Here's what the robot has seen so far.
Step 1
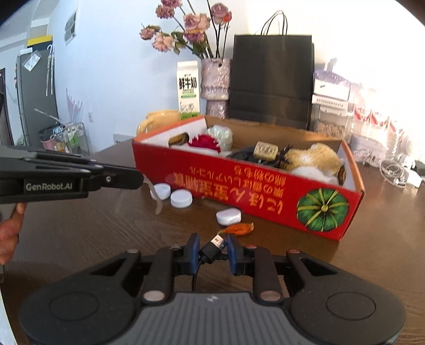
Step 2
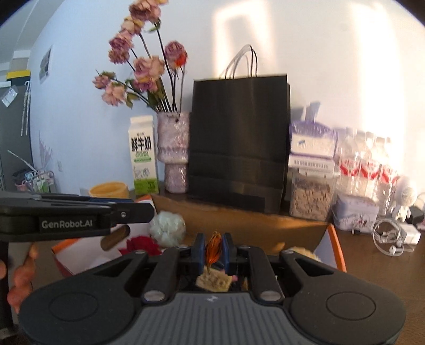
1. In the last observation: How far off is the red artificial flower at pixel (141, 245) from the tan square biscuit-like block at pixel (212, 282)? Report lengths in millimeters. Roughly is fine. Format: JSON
{"estimate_mm": 118}
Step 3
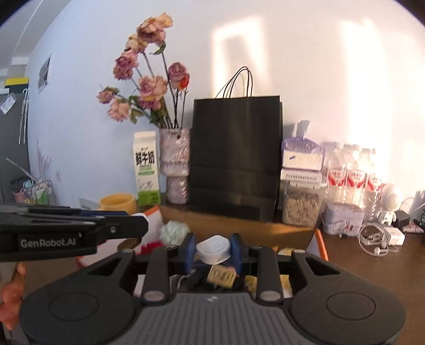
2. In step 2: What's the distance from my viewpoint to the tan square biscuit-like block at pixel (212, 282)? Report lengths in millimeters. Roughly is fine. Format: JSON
{"estimate_mm": 176}
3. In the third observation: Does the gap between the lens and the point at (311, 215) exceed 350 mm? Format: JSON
{"estimate": true}
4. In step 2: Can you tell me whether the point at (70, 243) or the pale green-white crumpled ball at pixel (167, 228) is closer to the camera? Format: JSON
{"estimate": "point at (70, 243)"}
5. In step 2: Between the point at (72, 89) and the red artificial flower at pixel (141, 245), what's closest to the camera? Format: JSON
{"estimate": "red artificial flower at pixel (141, 245)"}
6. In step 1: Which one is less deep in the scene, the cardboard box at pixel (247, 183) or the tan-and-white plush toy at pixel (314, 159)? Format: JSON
{"estimate": "cardboard box"}
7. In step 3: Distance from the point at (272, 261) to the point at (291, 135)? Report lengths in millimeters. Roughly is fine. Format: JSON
{"estimate_mm": 538}
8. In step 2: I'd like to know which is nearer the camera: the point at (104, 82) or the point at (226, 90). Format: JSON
{"estimate": "point at (226, 90)"}
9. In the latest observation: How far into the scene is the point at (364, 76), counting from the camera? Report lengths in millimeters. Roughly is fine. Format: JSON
{"estimate_mm": 382}
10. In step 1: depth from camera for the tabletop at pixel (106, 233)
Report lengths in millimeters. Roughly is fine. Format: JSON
{"estimate_mm": 214}
